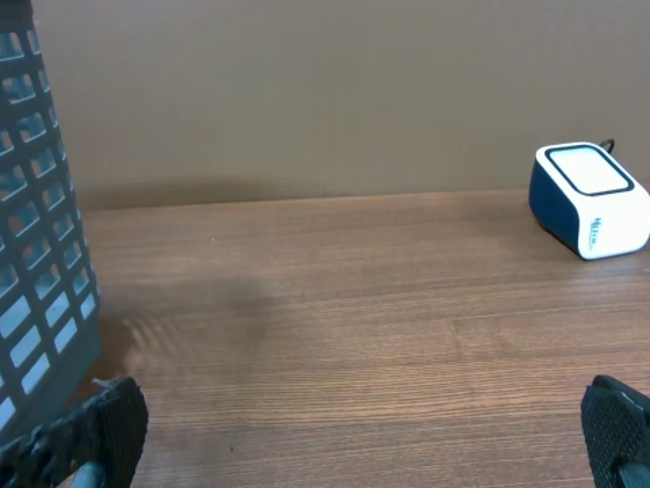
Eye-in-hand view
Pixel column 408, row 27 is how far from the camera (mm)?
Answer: I'd say 514 mm.
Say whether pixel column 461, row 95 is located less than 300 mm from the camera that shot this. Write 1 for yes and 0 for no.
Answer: 0
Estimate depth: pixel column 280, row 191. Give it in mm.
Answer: Its depth is about 635 mm.
